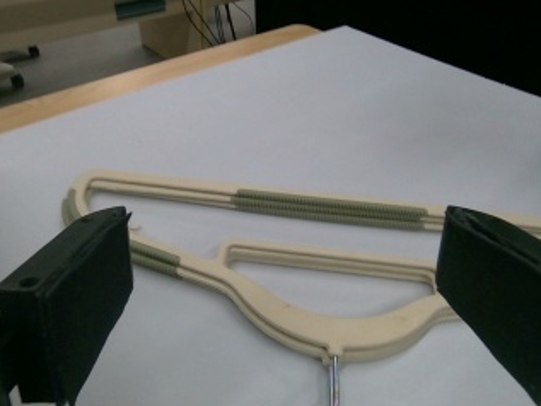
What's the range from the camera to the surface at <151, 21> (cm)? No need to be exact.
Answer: I'd estimate 182 centimetres.
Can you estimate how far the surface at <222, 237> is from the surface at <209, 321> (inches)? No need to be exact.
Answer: Somewhere around 3 inches.
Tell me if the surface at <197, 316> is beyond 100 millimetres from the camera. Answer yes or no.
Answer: Yes
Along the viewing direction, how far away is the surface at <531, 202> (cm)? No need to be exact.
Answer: 34 centimetres.
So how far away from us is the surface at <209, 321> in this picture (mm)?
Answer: About 231 millimetres from the camera.
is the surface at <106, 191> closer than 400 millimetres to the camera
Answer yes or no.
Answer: Yes
